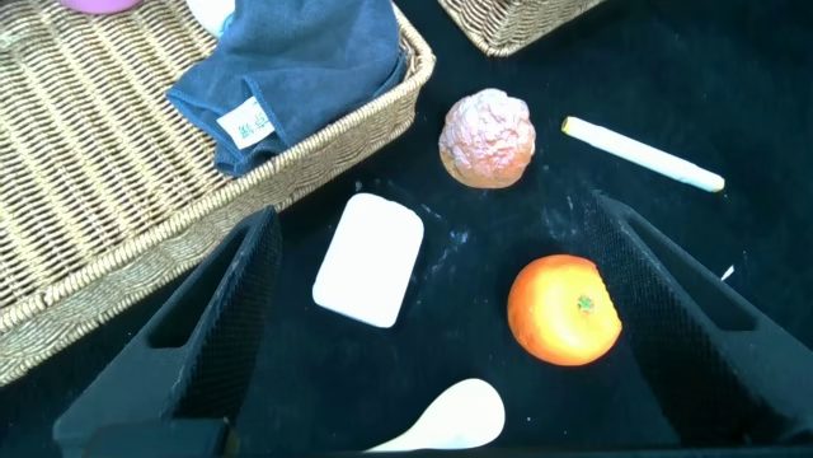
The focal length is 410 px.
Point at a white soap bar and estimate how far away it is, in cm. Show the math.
Location: (365, 271)
Opposite edges: (350, 316), (388, 201)
Size in pixels = √((388 − 350)² + (316 − 201)²) = 121 px
True size ≈ 8.4 cm
Depth = focal length × true size / size in pixels = 410 × 8.4 / 121 = 28.5 cm
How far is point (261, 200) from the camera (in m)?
0.268
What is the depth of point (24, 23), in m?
0.307
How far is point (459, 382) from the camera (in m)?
0.284
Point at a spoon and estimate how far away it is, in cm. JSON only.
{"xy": [461, 421], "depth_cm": 26.8}
